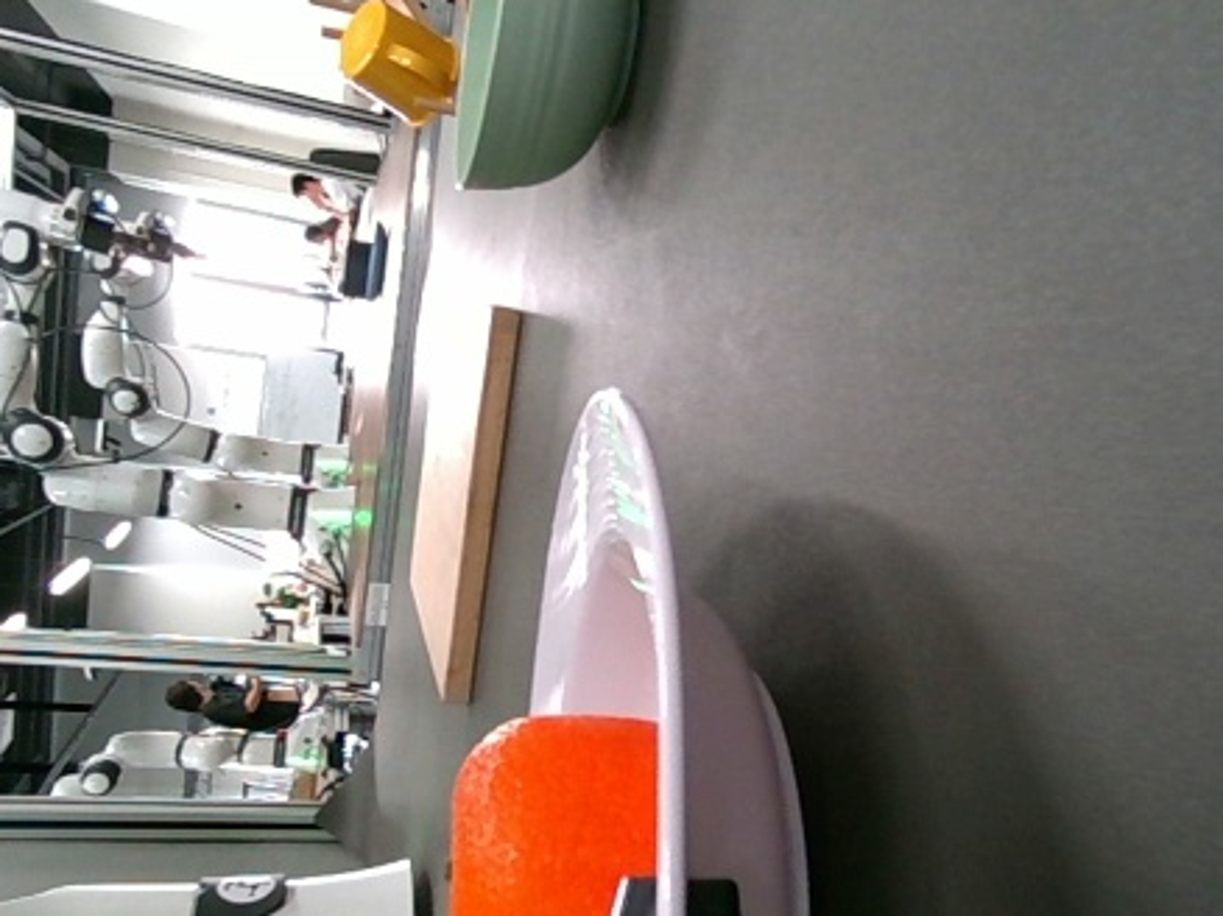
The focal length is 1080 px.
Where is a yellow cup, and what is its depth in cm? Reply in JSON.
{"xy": [392, 54], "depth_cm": 82.1}
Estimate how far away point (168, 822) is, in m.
1.32
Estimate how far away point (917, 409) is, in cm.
19.7
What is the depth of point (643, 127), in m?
0.40
